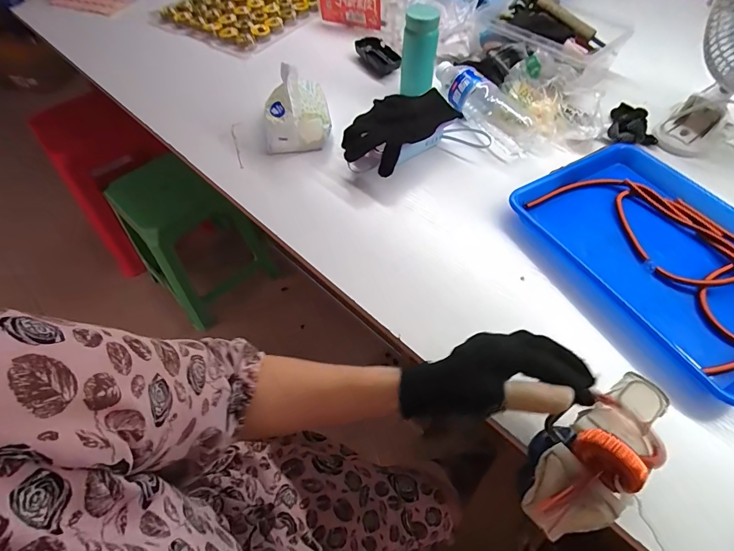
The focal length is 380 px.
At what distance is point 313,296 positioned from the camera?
4.432ft

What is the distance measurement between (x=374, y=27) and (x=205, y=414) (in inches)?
35.83

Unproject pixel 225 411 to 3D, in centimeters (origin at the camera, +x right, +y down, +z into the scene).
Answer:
(-11.4, 10.9, 30.9)

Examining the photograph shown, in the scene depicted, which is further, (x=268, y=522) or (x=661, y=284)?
(x=661, y=284)

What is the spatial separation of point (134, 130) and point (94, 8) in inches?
12.46

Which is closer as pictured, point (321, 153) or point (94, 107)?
point (321, 153)

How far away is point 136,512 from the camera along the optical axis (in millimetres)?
213

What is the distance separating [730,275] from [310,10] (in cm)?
99.0

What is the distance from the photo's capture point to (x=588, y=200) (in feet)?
1.78

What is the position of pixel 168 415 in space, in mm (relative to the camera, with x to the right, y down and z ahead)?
(-124, 88, 241)

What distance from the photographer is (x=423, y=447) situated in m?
1.05

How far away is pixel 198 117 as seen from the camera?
119.6 cm

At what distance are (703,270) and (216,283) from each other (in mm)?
1103

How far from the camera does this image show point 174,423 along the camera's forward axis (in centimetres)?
25.1

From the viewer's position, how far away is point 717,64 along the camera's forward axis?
52.9cm

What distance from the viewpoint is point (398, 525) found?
1.749ft

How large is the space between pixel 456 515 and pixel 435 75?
2.443ft

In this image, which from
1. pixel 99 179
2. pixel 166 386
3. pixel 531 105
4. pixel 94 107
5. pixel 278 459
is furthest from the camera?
pixel 99 179

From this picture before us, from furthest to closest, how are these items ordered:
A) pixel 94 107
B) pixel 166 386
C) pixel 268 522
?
pixel 94 107, pixel 268 522, pixel 166 386

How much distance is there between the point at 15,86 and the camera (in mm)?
1801

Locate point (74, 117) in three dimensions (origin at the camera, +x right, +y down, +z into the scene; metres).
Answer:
(-0.853, -0.459, 1.122)

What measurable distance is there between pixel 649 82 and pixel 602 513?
153.1 centimetres

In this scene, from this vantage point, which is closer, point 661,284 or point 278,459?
point 661,284
